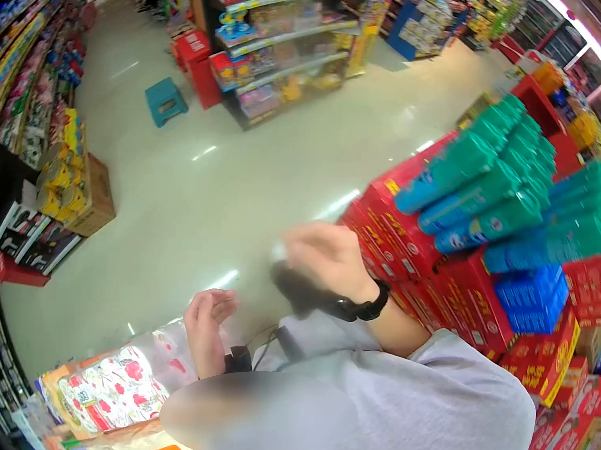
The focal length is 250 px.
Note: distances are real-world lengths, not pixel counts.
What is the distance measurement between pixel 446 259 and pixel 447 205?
162 millimetres

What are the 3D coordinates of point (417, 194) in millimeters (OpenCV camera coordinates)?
(236, -62, 455)

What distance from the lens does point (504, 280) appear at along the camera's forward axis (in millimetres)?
361

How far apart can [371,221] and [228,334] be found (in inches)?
27.56

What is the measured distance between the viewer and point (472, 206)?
0.358m

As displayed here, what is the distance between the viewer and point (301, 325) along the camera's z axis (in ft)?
1.693

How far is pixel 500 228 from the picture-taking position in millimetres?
321

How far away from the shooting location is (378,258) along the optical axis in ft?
2.371

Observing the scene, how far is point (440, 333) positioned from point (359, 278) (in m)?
0.208

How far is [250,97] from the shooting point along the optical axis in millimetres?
1331

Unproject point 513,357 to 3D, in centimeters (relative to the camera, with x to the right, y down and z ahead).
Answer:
(76.1, 48.8, 52.6)

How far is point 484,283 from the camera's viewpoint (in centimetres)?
38.9

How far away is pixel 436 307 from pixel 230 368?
564mm

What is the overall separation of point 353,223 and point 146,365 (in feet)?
2.239

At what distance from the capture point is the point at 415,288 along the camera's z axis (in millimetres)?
636

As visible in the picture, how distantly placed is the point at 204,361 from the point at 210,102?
1.873 meters

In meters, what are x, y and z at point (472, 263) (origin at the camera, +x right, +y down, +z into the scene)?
(0.349, 0.079, 0.407)

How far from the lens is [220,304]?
1.252 feet
